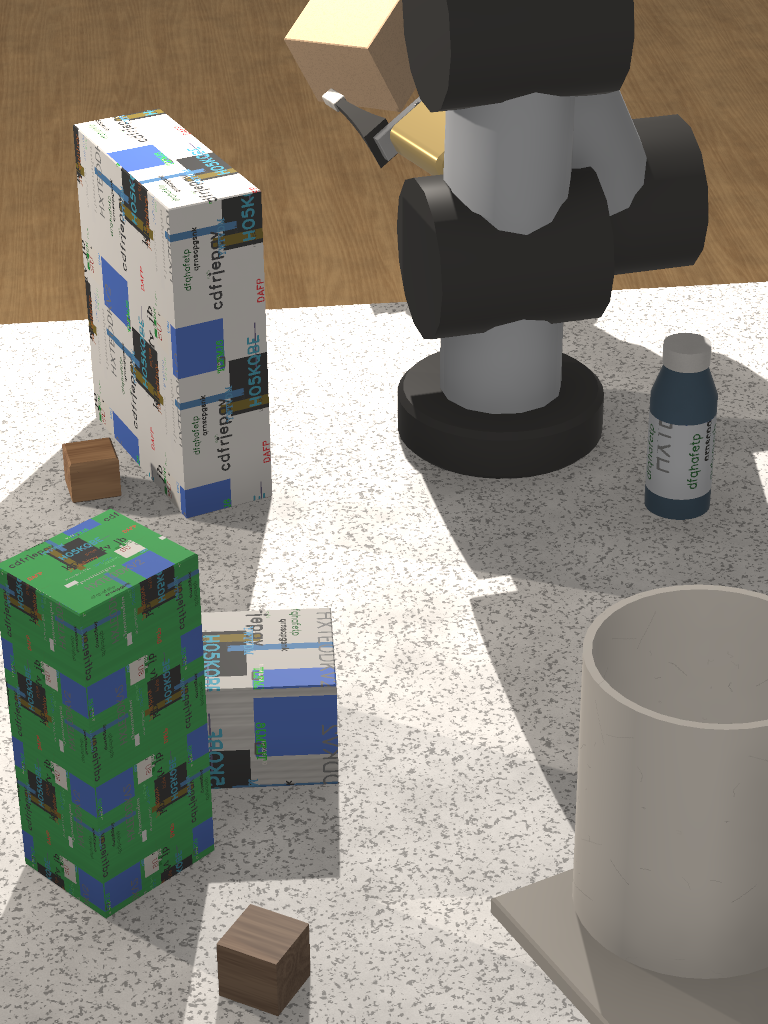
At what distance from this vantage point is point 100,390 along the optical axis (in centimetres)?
160.3

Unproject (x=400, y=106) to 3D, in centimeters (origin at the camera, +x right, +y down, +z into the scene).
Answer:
(1.3, -31.2, 180.7)

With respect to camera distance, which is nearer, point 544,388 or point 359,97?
point 544,388

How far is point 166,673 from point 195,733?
0.047 m

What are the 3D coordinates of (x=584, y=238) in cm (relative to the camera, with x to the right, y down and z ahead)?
(12.8, -17.4, 149.4)

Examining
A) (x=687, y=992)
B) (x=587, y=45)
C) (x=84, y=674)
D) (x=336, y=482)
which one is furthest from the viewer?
(x=336, y=482)

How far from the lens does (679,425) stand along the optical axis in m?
1.468

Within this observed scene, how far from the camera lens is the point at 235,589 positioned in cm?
143.5

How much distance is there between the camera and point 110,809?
1.145 m

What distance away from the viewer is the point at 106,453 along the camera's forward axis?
1523 millimetres

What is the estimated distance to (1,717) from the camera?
1322 mm

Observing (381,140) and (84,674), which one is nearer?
(84,674)

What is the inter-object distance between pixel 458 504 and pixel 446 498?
0.036 feet

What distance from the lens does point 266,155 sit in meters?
3.976

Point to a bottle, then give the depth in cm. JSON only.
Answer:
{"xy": [681, 430], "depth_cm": 146.9}

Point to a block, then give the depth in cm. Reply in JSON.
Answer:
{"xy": [263, 959], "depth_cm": 109.9}

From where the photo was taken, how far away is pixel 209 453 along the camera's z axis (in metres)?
1.492

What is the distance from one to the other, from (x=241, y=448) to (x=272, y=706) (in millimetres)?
303

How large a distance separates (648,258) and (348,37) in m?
0.327
